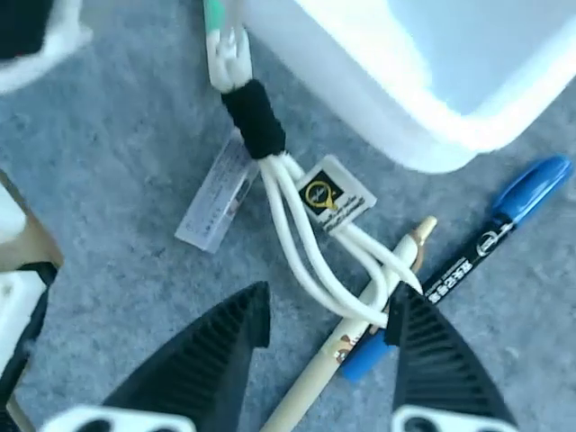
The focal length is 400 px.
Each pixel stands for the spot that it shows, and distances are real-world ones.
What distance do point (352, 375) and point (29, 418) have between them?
5.61 inches

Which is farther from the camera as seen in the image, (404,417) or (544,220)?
(544,220)

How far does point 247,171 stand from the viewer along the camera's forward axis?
17.9 centimetres

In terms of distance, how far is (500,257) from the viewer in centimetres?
18.6

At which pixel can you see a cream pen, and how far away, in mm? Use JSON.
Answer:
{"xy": [355, 338], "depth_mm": 172}

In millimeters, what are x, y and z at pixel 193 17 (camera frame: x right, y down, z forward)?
(-53, -101, 206)

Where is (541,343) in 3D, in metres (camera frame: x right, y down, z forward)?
(0.108, 0.056, 0.180)

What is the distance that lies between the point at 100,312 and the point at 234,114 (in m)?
0.107

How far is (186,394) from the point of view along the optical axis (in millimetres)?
82

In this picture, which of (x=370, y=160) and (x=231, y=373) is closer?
(x=231, y=373)

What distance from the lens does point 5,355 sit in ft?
0.545

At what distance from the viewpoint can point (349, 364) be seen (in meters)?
0.174

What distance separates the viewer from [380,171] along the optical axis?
192mm

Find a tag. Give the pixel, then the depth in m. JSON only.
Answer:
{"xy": [336, 193], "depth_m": 0.171}

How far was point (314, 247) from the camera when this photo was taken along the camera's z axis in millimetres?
167

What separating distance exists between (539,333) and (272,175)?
0.452 feet

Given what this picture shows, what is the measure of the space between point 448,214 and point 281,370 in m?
0.104

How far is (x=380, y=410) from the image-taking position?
0.177m

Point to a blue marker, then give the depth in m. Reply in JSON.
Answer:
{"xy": [490, 238], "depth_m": 0.178}

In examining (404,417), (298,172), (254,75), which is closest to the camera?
(404,417)
